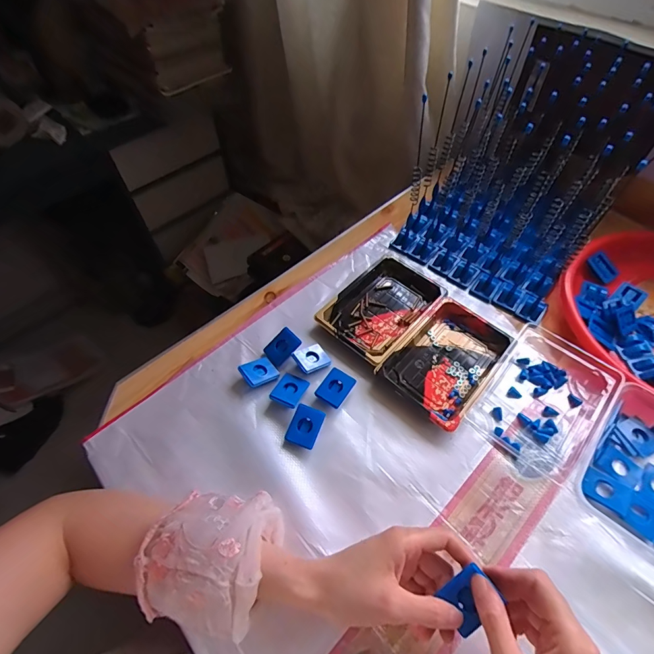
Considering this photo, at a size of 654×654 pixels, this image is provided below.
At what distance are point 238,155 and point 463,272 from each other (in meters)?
0.918

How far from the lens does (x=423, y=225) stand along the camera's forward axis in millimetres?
620

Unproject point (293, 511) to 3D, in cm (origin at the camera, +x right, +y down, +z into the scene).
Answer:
(-3.5, 19.1, 39.3)

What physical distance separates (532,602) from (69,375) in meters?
1.459

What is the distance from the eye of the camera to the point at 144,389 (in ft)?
1.551

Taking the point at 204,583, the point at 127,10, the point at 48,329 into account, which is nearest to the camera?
the point at 204,583

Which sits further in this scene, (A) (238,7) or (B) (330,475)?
(A) (238,7)

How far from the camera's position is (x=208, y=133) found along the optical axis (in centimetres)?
108.7

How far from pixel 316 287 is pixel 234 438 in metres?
0.244

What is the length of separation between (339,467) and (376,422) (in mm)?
69

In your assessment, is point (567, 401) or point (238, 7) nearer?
point (567, 401)

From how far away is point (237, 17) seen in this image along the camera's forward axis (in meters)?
0.934

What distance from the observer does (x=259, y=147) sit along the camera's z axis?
1.216 m

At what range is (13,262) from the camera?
1.048m

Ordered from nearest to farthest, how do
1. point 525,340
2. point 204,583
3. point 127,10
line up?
point 204,583, point 525,340, point 127,10

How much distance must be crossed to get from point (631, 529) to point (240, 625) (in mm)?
389

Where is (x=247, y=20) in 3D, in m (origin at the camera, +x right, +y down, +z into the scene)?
(-0.201, -0.776, 0.956)

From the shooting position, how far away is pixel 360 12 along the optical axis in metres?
0.704

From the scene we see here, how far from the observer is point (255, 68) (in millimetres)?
1050

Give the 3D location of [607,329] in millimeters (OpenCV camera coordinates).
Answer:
(374, 4, 504)

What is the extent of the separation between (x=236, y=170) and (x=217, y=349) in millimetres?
926

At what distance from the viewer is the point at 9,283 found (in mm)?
1119

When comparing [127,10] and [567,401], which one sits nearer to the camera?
[567,401]
